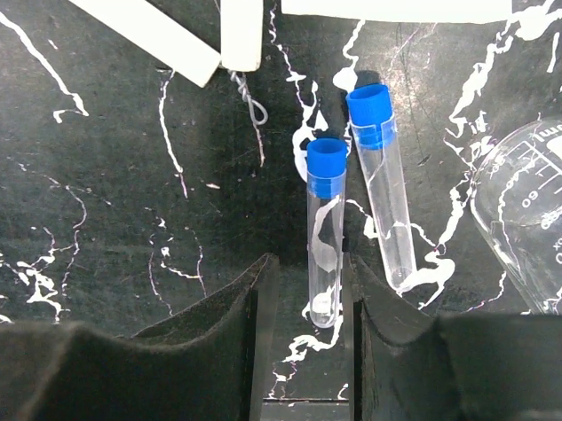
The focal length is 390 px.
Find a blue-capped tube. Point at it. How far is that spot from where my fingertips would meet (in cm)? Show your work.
Where the fingertips would meet: at (307, 262), depth ≈ 14.9 cm
Blue-capped tube: at (326, 150), depth ≈ 12.4 cm
Ahead = object depth − fingertip depth = 12.4 − 14.9 = -2.5 cm
Right of the fingertips ≈ 0.7 cm
Down from the fingertips ≈ -3.9 cm
Distance = √(ahead² + right² + down²) = √((-2.5)² + 0.7² + (-3.9)²) = 4.7 cm
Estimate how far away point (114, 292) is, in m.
0.158
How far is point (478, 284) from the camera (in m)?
0.172
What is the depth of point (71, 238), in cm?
14.2
